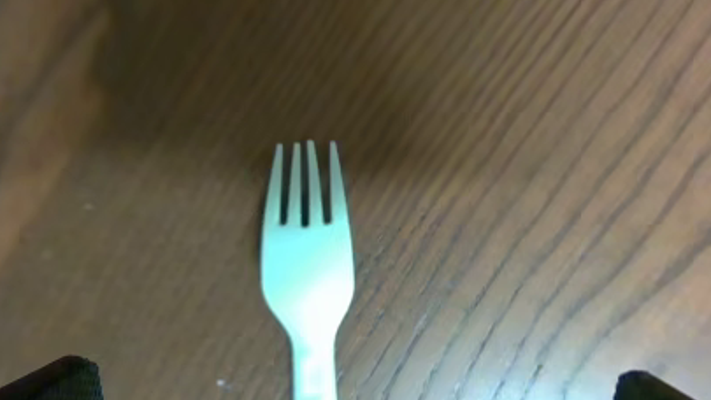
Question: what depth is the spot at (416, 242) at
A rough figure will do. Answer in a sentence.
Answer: The spot at (416, 242) lies at roughly 16 centimeters from the camera.

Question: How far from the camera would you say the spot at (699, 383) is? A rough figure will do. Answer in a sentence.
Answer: Along the camera's viewing axis, the spot at (699, 383) is 16 centimeters out.

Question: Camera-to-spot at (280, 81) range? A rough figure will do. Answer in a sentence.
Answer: The spot at (280, 81) has a depth from the camera of 16 centimeters.

